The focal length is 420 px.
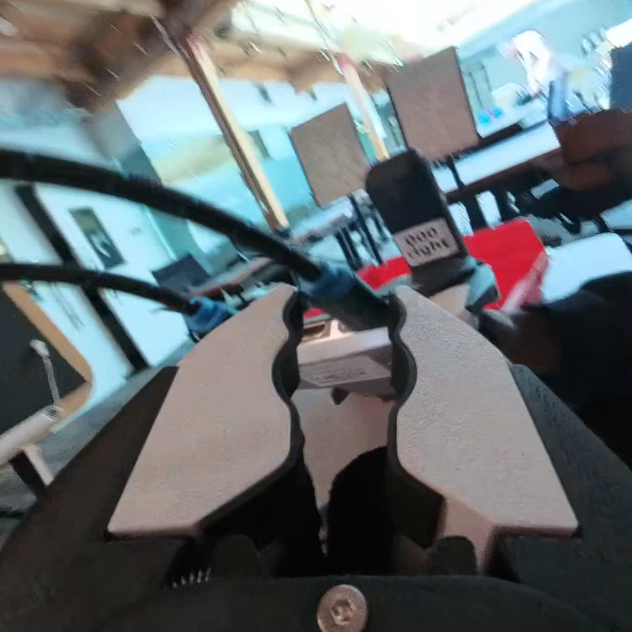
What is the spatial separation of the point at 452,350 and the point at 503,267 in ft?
1.893

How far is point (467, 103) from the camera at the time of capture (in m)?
1.423

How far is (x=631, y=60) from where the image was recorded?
5.683 feet

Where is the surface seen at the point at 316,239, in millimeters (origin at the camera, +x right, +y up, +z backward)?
(24, 636, -3638)

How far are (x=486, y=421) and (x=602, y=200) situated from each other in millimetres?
2269

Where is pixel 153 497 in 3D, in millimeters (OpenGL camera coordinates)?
(-25, -29, -68)

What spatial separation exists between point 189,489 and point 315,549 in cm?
26.4

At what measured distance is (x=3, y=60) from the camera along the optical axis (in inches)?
173.18

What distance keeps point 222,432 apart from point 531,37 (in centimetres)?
597.0

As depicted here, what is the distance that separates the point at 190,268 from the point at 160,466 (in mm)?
3600

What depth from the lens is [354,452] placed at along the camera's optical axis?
44.0 centimetres

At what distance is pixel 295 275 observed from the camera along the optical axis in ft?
0.397

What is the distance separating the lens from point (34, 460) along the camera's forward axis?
1.290 meters

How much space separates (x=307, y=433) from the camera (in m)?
0.526

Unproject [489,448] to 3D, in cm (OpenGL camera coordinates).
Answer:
(3.1, -2.4, -7.2)

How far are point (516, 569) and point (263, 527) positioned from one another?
0.039m

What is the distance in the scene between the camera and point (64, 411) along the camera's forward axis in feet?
1.693

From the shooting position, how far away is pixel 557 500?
6.2 centimetres
